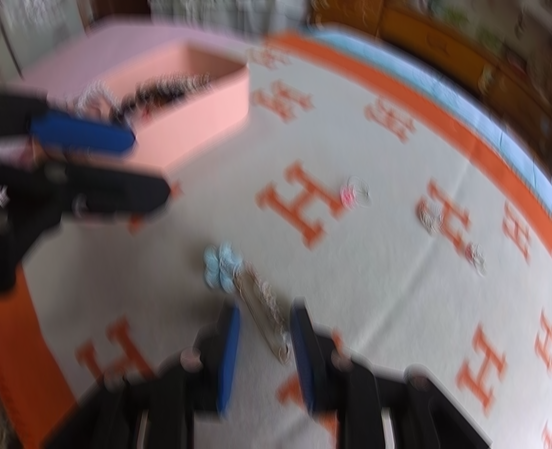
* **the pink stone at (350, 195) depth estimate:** 17.9cm.
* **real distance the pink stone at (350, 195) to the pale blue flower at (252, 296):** 10.0cm.
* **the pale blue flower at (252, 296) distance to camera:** 14.0cm.
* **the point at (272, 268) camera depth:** 15.4cm.
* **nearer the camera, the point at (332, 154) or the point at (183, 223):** The point at (183, 223).
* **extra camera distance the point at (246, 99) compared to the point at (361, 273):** 3.2cm.
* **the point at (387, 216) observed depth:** 17.6cm.
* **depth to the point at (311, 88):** 24.2cm.
